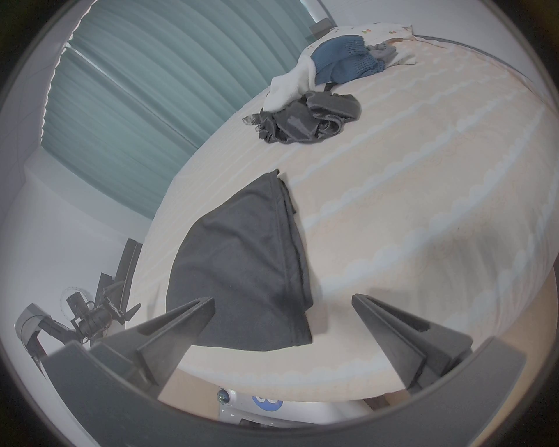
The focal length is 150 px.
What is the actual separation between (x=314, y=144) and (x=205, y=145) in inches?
43.59

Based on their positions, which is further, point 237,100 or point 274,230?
point 237,100

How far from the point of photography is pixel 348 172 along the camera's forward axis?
17.2 centimetres

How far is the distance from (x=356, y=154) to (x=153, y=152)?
6.834 ft

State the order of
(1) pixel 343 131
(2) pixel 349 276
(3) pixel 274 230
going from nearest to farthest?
(2) pixel 349 276, (3) pixel 274 230, (1) pixel 343 131

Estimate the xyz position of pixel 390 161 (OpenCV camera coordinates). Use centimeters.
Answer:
(12.8, -7.1, 14.2)

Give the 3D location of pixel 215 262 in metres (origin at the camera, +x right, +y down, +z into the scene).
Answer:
(-0.099, 0.059, 0.219)

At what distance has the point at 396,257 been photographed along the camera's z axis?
10.5 centimetres

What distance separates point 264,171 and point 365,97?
258 millimetres

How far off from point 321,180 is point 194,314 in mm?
192

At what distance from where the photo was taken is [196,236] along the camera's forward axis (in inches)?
11.54

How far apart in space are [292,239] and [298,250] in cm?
1.6

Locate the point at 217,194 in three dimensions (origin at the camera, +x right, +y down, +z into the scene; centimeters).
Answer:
(-16.1, -7.5, 37.1)

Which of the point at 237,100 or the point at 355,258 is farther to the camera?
the point at 237,100

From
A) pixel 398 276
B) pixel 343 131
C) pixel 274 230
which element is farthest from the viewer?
pixel 343 131

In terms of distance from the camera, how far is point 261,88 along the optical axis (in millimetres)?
1121

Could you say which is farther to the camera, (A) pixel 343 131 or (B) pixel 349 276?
(A) pixel 343 131

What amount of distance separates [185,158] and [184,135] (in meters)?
0.285

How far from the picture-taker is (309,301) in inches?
5.00

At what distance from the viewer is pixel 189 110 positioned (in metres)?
1.130

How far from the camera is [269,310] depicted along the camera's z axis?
0.450 ft

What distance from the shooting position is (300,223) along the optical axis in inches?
7.13

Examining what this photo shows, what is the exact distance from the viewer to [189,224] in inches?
16.00
